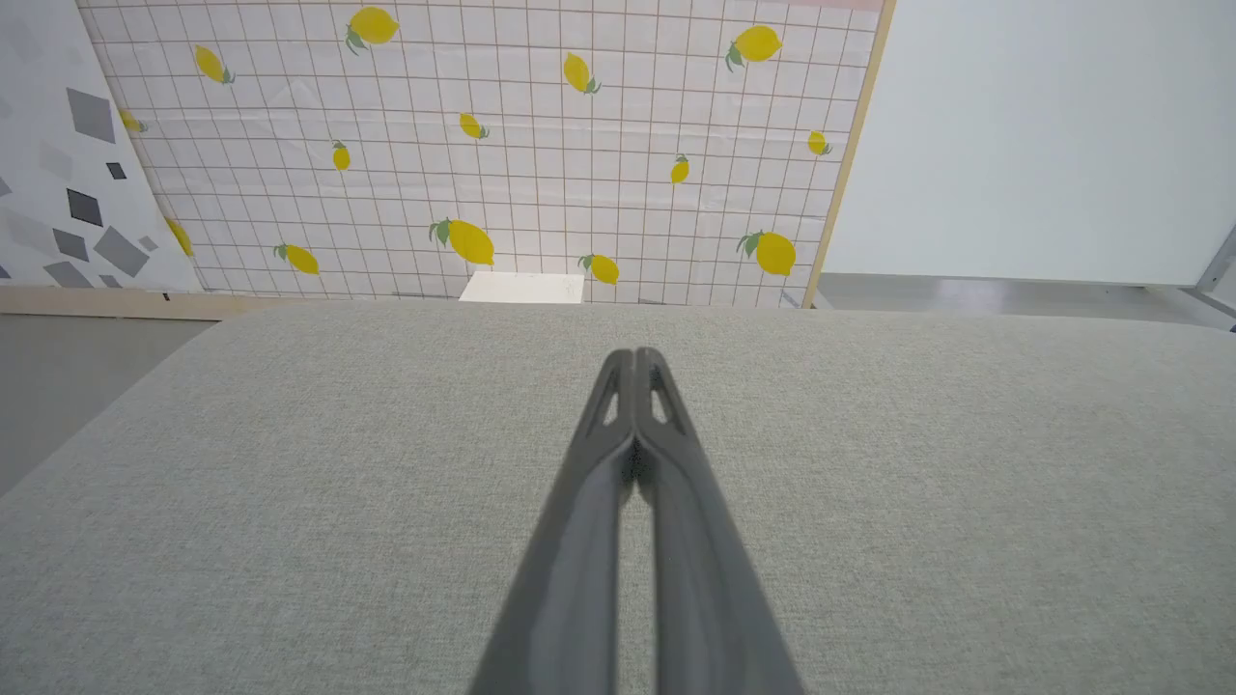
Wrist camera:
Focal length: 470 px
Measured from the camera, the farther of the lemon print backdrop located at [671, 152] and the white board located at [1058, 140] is the white board.
